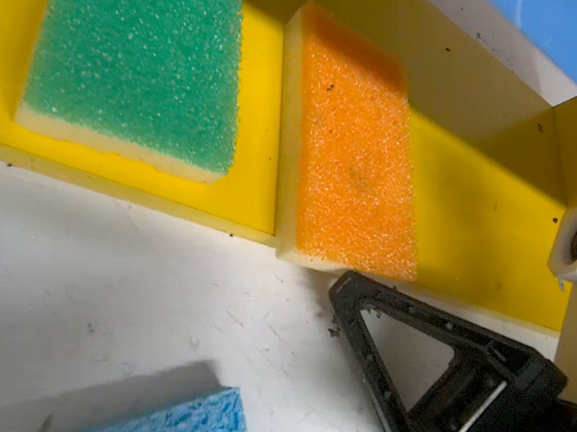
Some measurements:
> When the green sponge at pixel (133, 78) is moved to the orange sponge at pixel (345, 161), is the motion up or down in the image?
down
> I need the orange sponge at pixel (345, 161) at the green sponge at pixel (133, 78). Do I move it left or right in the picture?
left
